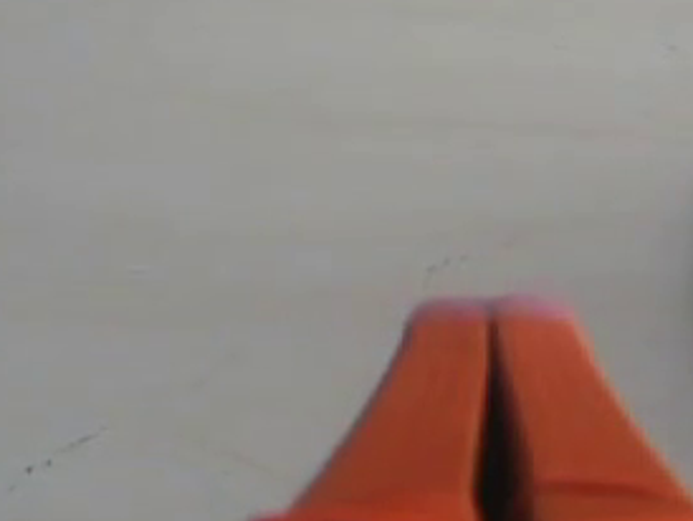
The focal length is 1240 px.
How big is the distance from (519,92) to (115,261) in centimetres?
15.0

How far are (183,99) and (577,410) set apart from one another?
0.35 meters

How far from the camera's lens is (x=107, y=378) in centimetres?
34.4

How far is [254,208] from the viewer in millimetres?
391

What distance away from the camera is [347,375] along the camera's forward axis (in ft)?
1.12

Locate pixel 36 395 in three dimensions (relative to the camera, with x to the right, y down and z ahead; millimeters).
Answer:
(-78, 33, 341)

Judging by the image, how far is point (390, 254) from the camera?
37.5cm

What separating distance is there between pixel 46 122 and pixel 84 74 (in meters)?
0.03

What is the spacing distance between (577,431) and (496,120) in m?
0.34

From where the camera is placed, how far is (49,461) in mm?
327

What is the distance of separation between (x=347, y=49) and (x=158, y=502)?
0.19 meters

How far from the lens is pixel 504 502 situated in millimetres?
103

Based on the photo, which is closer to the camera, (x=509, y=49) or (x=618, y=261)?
(x=618, y=261)

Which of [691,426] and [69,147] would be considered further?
[69,147]

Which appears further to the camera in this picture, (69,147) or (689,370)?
(69,147)

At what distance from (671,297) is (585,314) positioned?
0.088 ft

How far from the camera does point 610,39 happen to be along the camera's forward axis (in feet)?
1.50

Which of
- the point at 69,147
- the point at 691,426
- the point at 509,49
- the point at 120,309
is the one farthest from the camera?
the point at 509,49

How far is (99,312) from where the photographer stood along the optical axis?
1.186 ft

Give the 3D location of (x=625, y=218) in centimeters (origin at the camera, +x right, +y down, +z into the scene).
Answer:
(8.7, -1.2, 38.4)

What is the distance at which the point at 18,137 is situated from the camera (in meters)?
0.42

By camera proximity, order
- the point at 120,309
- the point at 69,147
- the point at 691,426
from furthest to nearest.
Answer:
the point at 69,147, the point at 120,309, the point at 691,426

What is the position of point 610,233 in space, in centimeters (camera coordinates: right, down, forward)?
(8.1, -0.7, 37.9)
